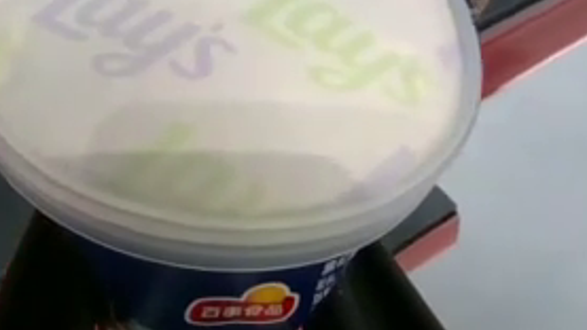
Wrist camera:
### Give the depth of the blue chip can at (217, 34) relative to the camera. In meters, please.
approx. 0.080 meters

### Determine whether the surface at (47, 123) is located at a distance greater than 0.1 meters from the camera. (yes/no)
no

### i need the depth for the surface at (111, 106)
In meters, please.
approx. 0.074 meters

### is the camera less than 0.1 meters away from the surface at (204, 223)
(yes/no)
yes

### Compare the depth of the surface at (96, 104) and the surface at (520, 216); which is closer to the camera?
the surface at (96, 104)

